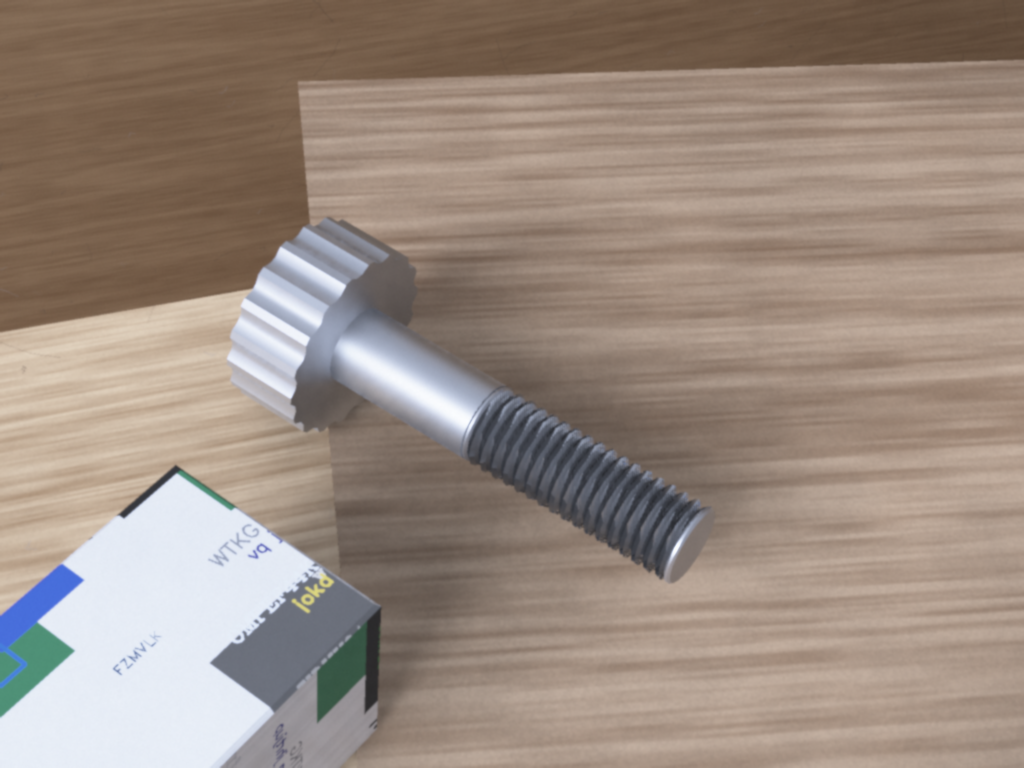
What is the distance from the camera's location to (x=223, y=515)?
337 millimetres

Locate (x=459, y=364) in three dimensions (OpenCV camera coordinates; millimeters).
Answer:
(-10, -4, 379)

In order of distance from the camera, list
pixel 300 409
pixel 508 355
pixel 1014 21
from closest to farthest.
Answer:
pixel 300 409 < pixel 508 355 < pixel 1014 21

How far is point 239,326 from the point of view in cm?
37.9

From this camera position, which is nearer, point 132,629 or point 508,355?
point 132,629

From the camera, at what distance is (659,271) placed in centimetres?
43.5

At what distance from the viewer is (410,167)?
0.450 metres

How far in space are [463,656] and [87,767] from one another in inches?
3.29

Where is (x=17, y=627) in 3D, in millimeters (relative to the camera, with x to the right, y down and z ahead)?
(-77, 38, 320)

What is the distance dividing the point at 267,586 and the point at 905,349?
0.159 m

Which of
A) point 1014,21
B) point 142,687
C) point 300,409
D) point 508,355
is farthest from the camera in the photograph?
point 1014,21

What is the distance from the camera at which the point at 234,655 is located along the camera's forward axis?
1.049ft

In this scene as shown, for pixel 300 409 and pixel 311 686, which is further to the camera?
pixel 300 409

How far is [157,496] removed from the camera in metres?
0.339

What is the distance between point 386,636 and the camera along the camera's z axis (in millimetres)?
370

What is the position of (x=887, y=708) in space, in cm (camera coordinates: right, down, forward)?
(6.7, 5.8, 36.8)

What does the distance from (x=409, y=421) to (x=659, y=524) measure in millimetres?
52

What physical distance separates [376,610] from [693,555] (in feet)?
0.220

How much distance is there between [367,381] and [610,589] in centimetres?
5.9

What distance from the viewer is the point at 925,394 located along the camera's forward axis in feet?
1.369

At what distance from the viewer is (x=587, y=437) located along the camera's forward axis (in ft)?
1.215

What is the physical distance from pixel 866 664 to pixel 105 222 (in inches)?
22.34
